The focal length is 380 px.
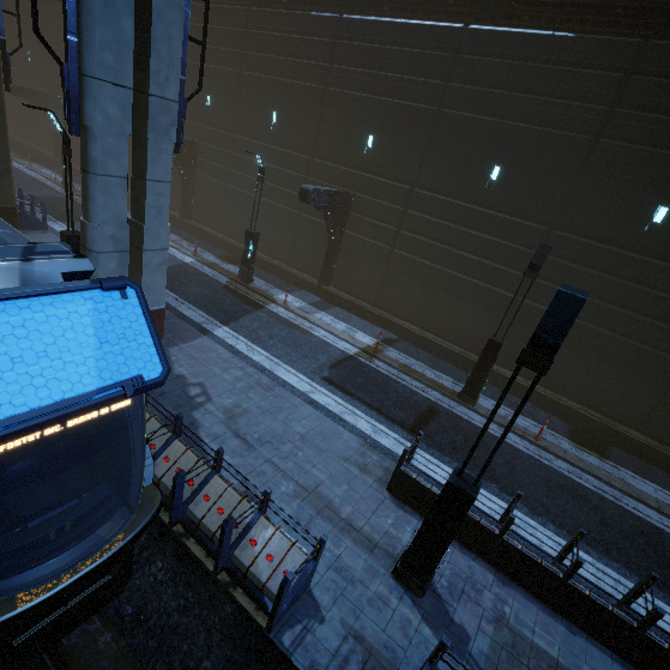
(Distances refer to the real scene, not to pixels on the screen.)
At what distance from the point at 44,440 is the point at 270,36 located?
22232mm

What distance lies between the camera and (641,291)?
45.9ft

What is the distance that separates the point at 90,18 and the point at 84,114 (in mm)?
1655

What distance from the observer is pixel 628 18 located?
13042mm

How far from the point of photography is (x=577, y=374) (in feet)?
51.9

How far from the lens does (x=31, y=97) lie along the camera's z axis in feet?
99.7

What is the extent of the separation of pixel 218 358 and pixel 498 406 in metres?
8.70

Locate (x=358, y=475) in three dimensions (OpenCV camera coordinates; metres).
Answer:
(0.56, 3.32, 9.03)

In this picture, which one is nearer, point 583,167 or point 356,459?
point 356,459

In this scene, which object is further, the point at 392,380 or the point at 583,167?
the point at 583,167

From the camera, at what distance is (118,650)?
5.23m

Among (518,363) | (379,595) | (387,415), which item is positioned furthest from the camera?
(387,415)

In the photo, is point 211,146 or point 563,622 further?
point 211,146

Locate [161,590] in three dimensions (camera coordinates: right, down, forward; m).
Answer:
(-2.95, 4.33, 6.31)

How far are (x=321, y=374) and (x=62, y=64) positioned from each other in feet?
31.9

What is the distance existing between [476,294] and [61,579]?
16550 millimetres

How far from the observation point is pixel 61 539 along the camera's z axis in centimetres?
432

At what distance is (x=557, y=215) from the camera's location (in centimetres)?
1521

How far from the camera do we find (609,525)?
386 inches

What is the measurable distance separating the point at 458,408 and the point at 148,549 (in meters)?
9.94

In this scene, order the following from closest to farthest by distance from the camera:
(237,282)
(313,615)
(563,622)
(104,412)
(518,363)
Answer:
(104,412)
(518,363)
(313,615)
(563,622)
(237,282)

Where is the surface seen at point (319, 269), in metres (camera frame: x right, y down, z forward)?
(-0.90, -3.69, 21.64)

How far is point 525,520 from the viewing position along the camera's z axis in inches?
361
